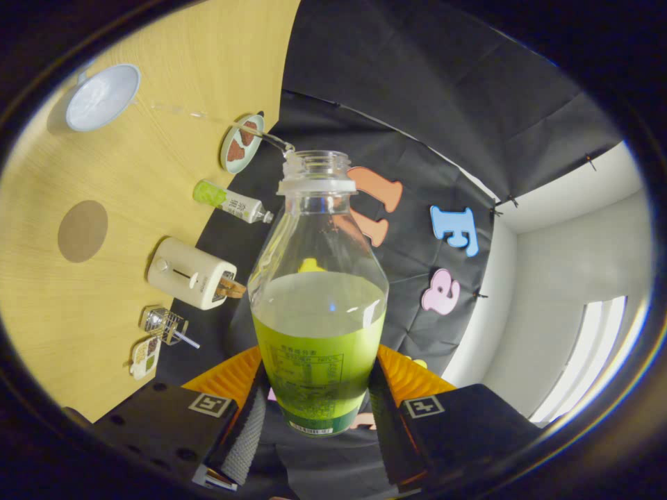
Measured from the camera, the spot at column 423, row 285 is 948 millimeters away.
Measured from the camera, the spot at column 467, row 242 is 1060 millimeters away.
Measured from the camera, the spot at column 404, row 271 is 920 millimeters away.
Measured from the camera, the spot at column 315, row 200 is 91 millimeters away.
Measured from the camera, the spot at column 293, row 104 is 756 millimeters away.
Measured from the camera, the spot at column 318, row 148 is 801 millimeters away.
